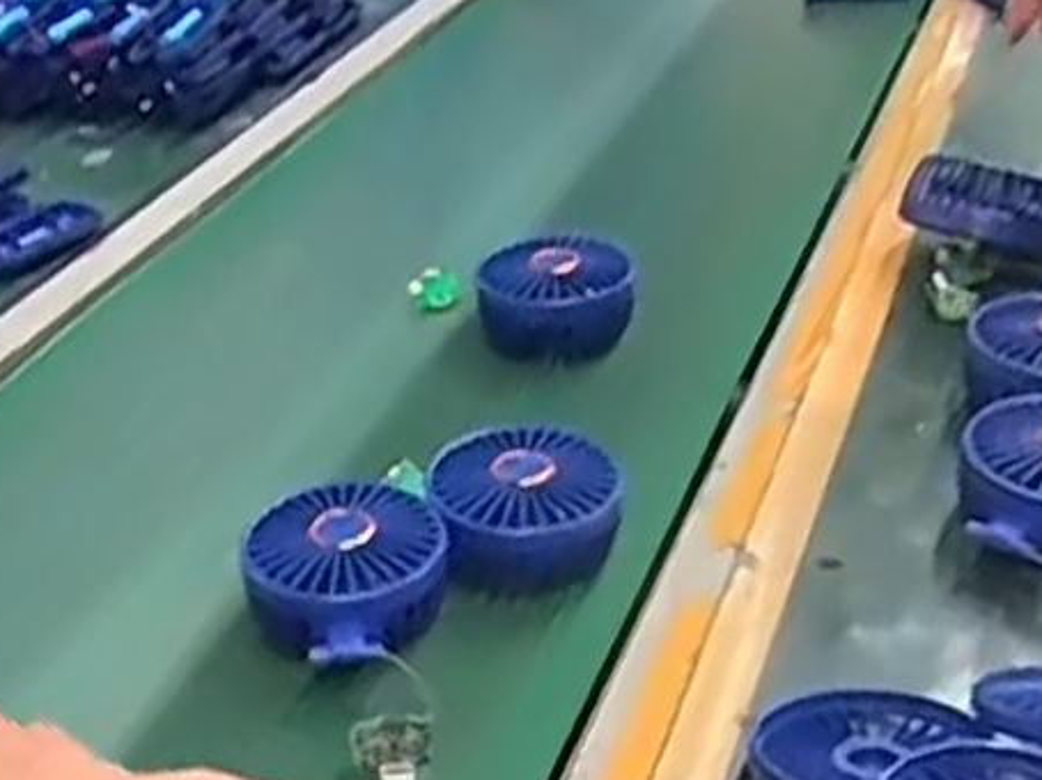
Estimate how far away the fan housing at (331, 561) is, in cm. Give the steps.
Edges: (240, 572), (447, 572)
Actual span: about 9.0 cm
Span in the image = 447 - 240 = 207 px
Focal length: about 1650 px
Distance = focal length * actual span / span in the image = 1650 * 9.0 / 207 = 71.7 cm
